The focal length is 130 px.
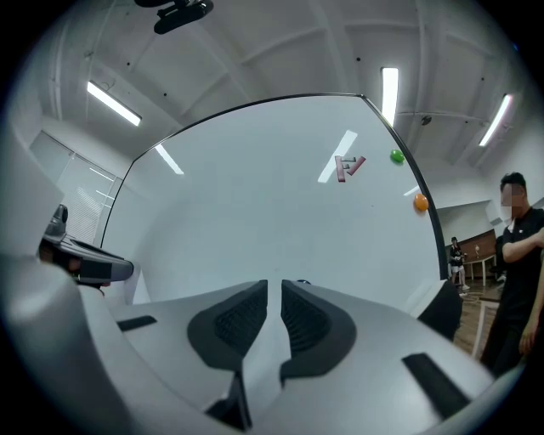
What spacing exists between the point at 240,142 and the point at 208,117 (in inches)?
12.18

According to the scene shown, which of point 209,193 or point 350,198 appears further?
point 209,193

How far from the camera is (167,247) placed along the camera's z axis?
0.699ft

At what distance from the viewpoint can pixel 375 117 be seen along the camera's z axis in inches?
9.01

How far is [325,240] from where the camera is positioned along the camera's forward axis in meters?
0.161

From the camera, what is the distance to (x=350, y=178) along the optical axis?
0.607 feet

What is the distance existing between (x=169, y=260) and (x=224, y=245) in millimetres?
133

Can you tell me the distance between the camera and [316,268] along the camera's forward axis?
5.94 inches

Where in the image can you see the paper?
[264, 353]

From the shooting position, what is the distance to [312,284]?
145mm

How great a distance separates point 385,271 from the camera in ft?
0.420

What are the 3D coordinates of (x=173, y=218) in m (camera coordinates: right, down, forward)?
(-0.214, 0.004, 0.236)

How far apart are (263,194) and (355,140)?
21.8 centimetres

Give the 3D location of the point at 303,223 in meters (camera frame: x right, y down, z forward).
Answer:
(0.042, 0.009, 0.176)

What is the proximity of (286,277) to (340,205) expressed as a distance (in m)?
0.126

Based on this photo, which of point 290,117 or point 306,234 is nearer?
point 306,234

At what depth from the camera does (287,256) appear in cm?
16.4

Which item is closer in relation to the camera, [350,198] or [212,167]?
[350,198]
